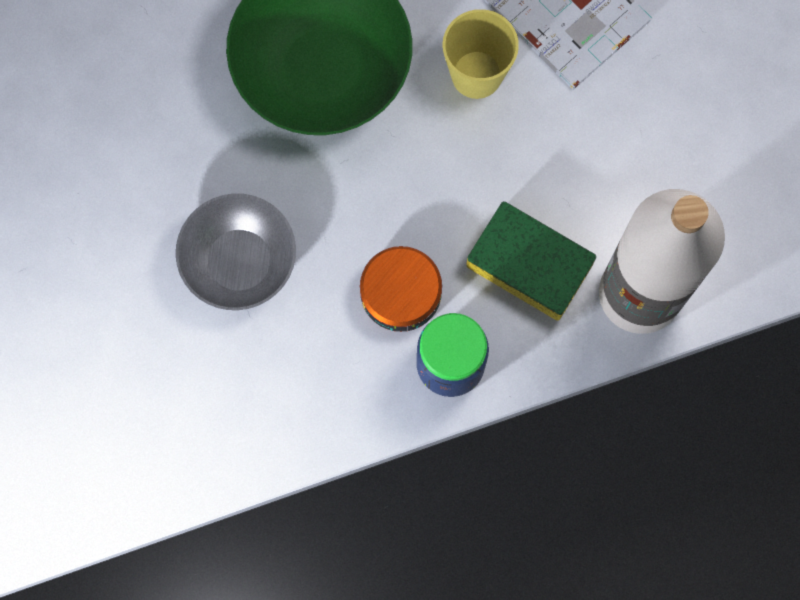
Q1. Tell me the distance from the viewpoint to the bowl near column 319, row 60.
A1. Roughly 179 cm from the viewpoint.

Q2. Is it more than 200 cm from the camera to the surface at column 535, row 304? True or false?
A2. False

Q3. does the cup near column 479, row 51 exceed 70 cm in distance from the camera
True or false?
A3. True

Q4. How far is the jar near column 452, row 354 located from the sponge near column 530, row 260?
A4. 15 cm

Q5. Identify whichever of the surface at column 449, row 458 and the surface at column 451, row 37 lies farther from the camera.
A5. Probably the surface at column 449, row 458.

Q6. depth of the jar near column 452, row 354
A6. That's 162 cm.

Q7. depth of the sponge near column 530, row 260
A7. Its depth is about 171 cm.

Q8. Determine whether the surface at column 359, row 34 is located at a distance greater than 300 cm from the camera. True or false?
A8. False

